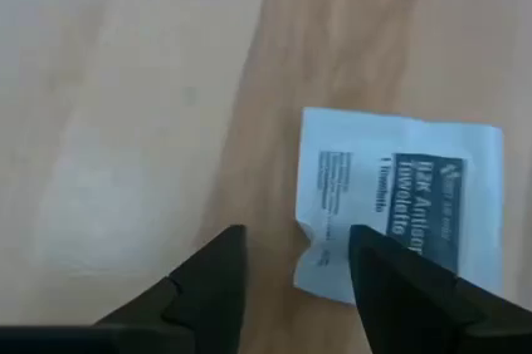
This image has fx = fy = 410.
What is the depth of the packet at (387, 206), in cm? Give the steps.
Physical span ≈ 6.3 cm
Endpoints: (297, 205), (501, 209)
Span in pixels = √((501 − 297)² + (209 − 205)²) = 204 px
Distance from the camera = focal length × physical span / span in pixels = 410 × 6.3 / 204 = 12.7 cm
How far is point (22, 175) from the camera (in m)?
0.121
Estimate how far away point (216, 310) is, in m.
0.070
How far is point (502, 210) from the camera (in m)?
0.127
